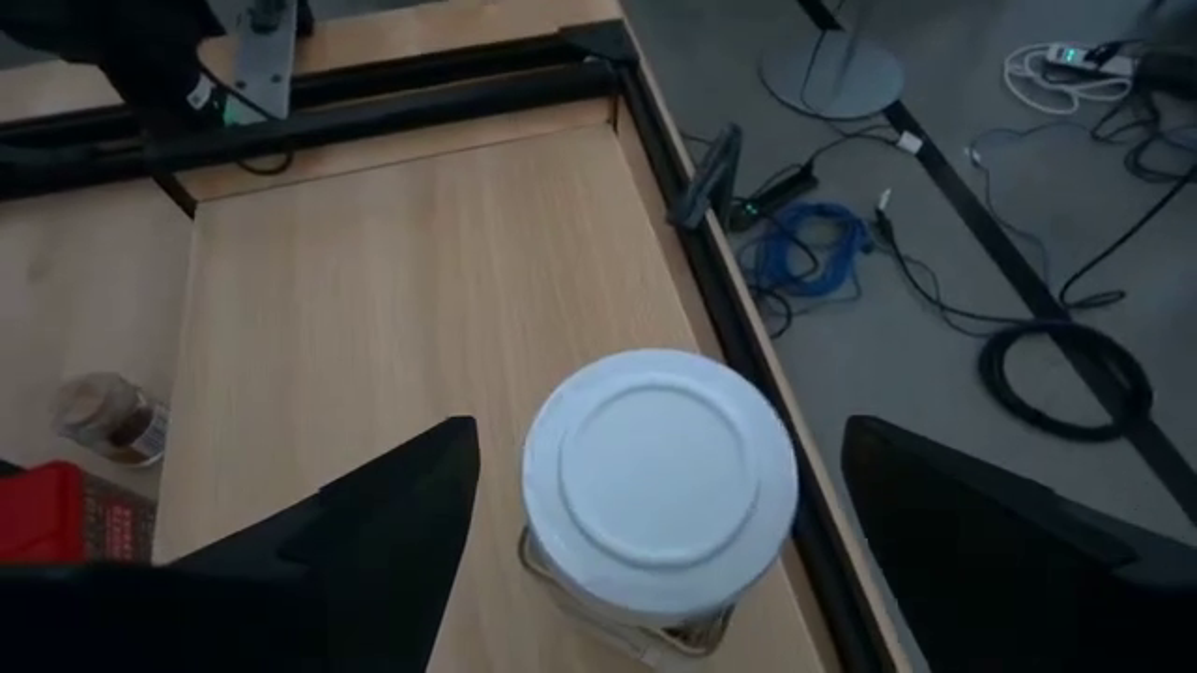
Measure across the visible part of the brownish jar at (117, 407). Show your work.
Real span ≈ 4.3 cm
Opposite edges: (95, 453), (131, 381)
Apparent span = √((131 − 95)² + (453 − 381)²) = 80 px
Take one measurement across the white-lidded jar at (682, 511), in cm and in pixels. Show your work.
Real span ≈ 4.3 cm
Opposite edges: (537, 415), (767, 568)
Apparent span = √((767 − 537)² + (568 − 415)²) = 276 px
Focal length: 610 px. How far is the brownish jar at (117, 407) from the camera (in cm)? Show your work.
Depth = focal length × real span ÷ apparent span = 610 × 4.3 ÷ 80 = 32.8 cm
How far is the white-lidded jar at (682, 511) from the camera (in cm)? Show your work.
Depth = focal length × real span ÷ apparent span = 610 × 4.3 ÷ 276 = 9.5 cm
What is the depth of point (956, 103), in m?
1.680
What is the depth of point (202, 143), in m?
0.481
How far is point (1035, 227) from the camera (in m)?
1.441
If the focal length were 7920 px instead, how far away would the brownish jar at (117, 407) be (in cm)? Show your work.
Depth = focal length × real span ÷ apparent span = 7920 × 4.3 ÷ 80 = 425.7 cm
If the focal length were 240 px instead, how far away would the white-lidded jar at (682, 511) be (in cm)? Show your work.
Depth = focal length × real span ÷ apparent span = 240 × 4.3 ÷ 276 = 3.7 cm
